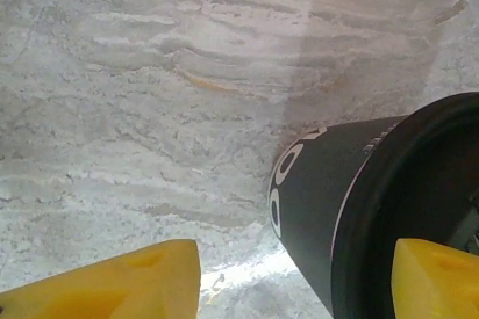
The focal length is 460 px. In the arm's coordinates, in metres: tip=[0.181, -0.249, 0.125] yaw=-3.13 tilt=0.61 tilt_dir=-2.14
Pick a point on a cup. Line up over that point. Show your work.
Cup: pixel (378, 208)
Where the gripper would land: (203, 187)
Error right in the picture ≈ 0.021 m
Error up in the picture ≈ 0.009 m (measured parallel to the ground, though from here the point appears below the landing spot)
Picture right, in the arm's axes = (cos(yaw), sin(yaw)) = (cos(-3.13), sin(-3.13)) = (-1.000, -0.012)
Picture up, in the arm's axes = (-sin(yaw), cos(yaw)) = (0.012, -1.000)
Move = error right * picture right + error up * picture up = 0.021 * (-1.000, -0.012) + 0.009 * (0.012, -1.000) = (-0.021, -0.009) m
Goal = tip + move = (0.181, -0.249) + (-0.021, -0.009) = (0.160, -0.258) m
Length of the move = sqrt((-0.021)^2 + (-0.009)^2) = 0.023 m
Lined up before the move (within 0.02 m)? 0.023 >= 0.02, so no
